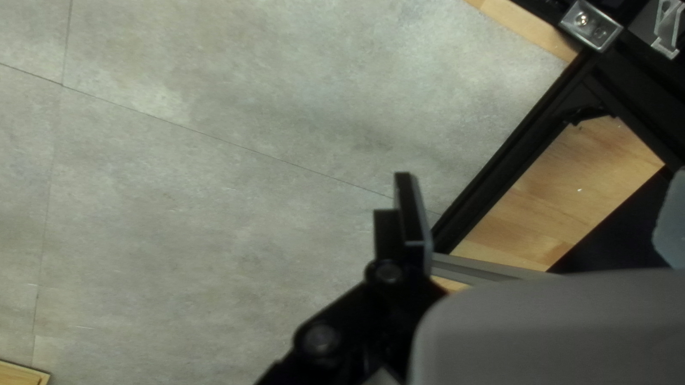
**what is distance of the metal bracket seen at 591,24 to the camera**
29.3 cm

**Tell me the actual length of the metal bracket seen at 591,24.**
3.5 cm

